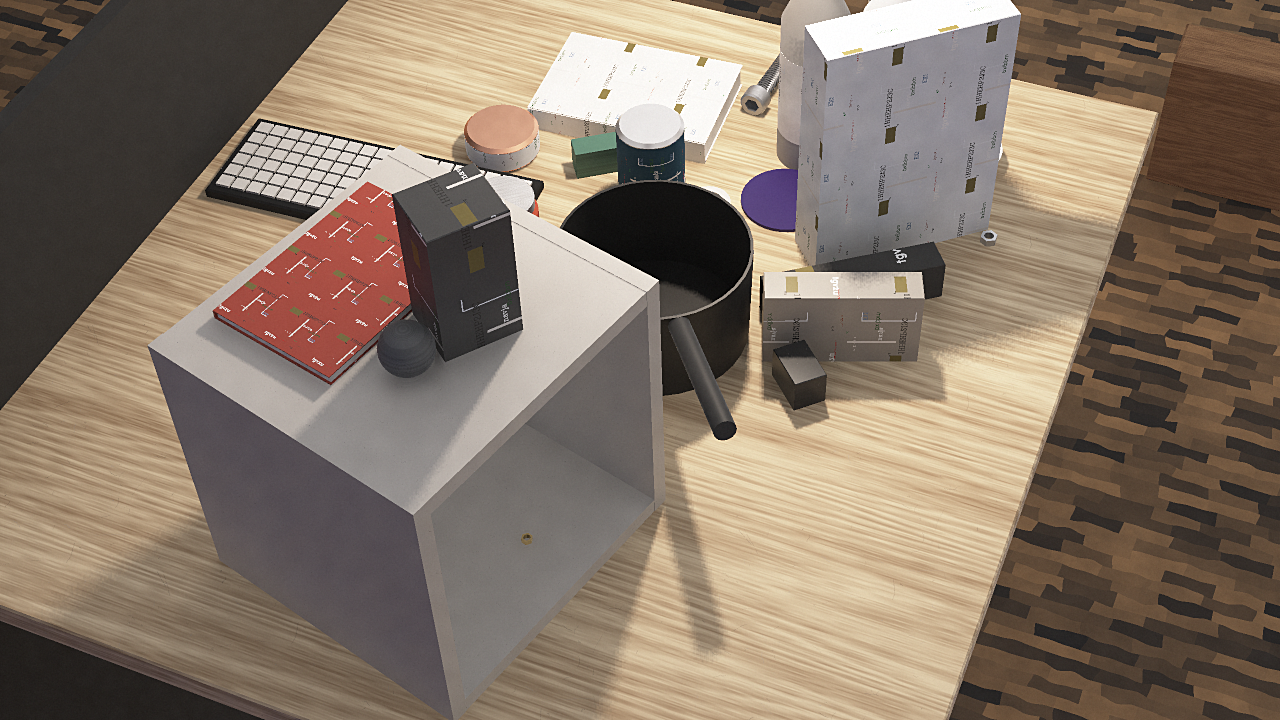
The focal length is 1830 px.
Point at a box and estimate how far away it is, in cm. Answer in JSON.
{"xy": [459, 260], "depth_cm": 140.9}
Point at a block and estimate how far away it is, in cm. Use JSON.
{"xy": [594, 155], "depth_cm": 204.6}
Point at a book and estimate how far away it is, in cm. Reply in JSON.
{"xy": [328, 289], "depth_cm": 152.4}
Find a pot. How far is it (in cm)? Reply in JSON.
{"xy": [689, 274], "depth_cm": 195.3}
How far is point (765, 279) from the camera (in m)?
1.819
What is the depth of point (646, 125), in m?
1.956
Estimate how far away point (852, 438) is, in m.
1.799
